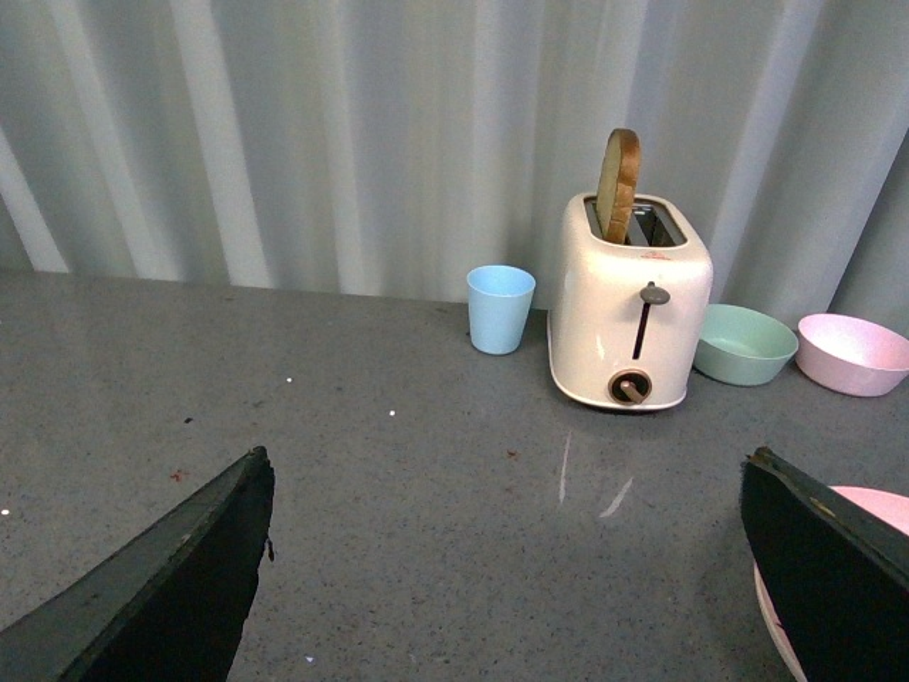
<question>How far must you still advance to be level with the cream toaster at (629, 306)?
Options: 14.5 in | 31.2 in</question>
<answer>14.5 in</answer>
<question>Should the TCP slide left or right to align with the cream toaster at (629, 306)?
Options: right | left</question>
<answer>right</answer>
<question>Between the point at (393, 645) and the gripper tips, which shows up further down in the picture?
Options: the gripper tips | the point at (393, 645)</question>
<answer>the point at (393, 645)</answer>
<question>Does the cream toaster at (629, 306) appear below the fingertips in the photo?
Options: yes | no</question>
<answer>no</answer>
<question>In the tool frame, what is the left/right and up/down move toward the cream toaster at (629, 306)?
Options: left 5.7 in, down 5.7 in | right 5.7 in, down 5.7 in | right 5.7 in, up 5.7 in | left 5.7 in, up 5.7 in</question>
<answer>right 5.7 in, down 5.7 in</answer>
